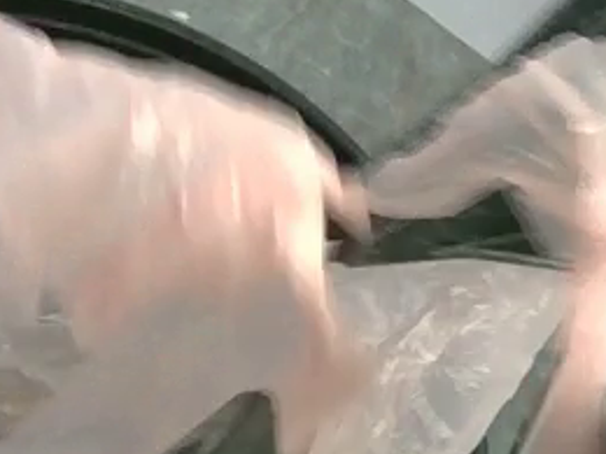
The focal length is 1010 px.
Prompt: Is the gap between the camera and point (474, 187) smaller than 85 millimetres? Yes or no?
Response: no

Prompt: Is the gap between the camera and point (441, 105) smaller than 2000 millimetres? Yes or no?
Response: yes

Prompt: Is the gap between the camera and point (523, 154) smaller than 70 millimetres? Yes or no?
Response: no

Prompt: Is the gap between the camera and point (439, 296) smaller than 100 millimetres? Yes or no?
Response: no

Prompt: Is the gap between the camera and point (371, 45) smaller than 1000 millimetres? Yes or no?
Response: yes

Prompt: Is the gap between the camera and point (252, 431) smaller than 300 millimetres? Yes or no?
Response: yes

